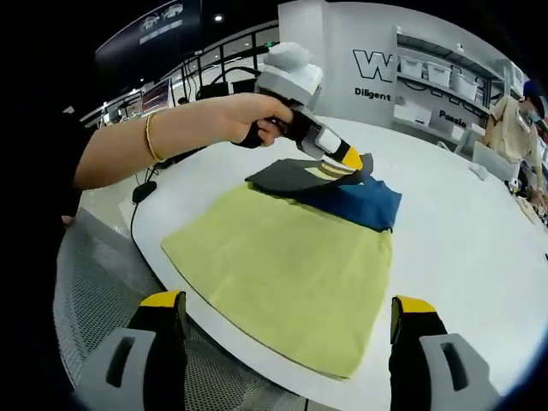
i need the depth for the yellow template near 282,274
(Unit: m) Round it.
0.24 m

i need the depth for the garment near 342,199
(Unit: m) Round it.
0.35 m

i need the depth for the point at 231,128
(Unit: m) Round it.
0.17 m

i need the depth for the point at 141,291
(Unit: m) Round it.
0.21 m

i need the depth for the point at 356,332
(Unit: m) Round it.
0.17 m

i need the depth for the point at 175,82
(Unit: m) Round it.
3.84 m

